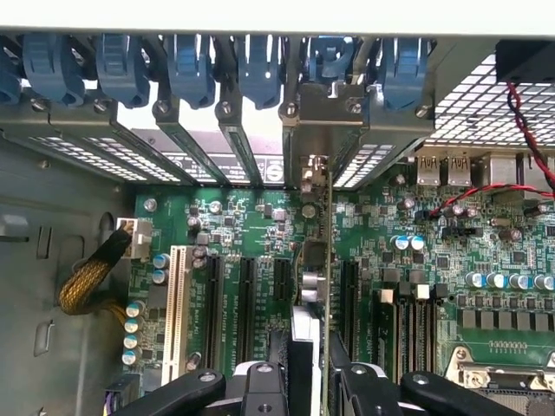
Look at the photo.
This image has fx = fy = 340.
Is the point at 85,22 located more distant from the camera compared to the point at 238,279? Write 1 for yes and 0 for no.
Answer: 0
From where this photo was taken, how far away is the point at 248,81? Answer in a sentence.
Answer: The point at 248,81 sits about 0.097 m away.
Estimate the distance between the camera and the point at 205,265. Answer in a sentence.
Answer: The depth is 0.210 m.
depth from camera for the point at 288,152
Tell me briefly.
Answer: Somewhere near 0.139 m.
